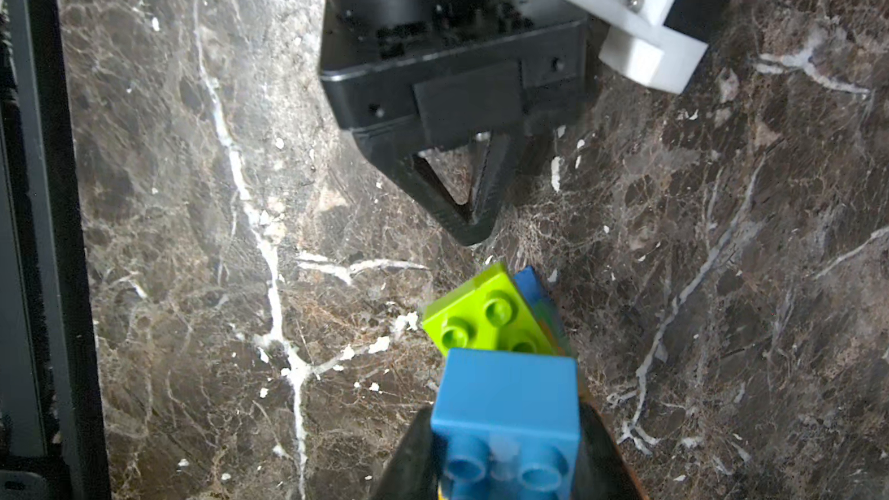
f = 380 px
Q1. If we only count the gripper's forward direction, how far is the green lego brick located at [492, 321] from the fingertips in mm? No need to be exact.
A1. 26 millimeters

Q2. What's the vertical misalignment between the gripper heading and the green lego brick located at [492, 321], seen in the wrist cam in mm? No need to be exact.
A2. up by 8 millimeters

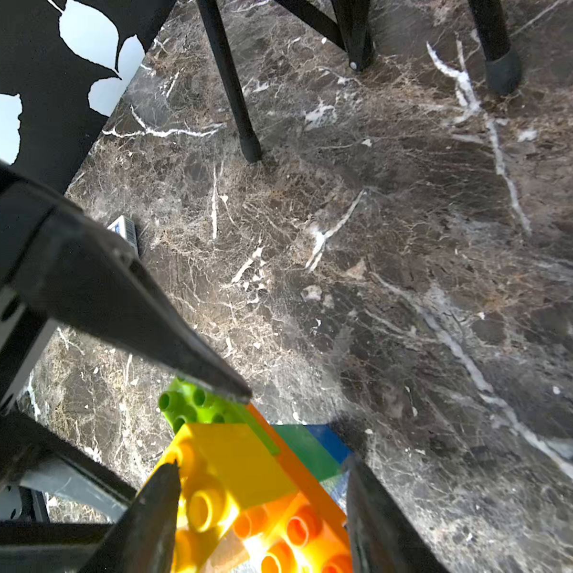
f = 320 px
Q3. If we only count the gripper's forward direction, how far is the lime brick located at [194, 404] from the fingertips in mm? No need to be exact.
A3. 49 millimeters

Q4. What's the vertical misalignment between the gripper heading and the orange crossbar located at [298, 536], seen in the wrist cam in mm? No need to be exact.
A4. down by 30 millimeters

